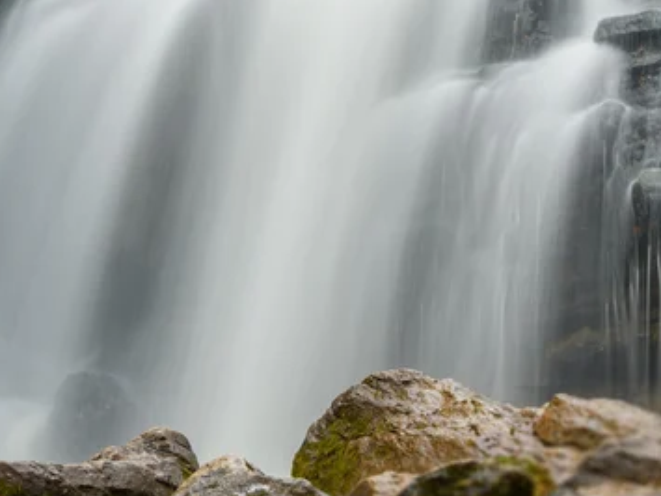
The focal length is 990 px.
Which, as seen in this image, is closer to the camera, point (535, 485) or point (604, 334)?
point (535, 485)

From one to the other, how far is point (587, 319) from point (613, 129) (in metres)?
3.53

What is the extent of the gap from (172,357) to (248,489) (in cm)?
1784

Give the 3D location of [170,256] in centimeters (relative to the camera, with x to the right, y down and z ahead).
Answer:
(-394, 21, 2477)

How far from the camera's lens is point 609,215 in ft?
53.1

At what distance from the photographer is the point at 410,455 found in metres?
6.67

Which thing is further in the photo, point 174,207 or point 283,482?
point 174,207

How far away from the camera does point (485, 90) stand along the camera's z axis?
20333 mm

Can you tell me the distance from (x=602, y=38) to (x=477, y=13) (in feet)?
13.8

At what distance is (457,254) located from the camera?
18.5 metres

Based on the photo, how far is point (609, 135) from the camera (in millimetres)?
17102

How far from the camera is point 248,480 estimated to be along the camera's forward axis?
5.57 metres

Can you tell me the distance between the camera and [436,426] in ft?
22.7

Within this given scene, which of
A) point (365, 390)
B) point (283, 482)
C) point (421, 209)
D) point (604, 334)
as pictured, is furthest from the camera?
point (421, 209)

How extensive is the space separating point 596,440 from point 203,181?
2141cm

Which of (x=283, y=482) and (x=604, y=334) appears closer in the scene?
(x=283, y=482)

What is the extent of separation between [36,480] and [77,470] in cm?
34

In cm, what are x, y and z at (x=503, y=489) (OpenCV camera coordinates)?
(63, 88, 358)

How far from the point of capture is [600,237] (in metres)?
16.2

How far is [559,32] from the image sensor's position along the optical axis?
21736 millimetres

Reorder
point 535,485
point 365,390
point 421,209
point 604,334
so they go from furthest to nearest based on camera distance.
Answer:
point 421,209, point 604,334, point 365,390, point 535,485

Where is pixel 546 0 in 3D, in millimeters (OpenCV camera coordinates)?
(4939, -5647, 22331)

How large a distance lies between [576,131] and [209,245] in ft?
32.0
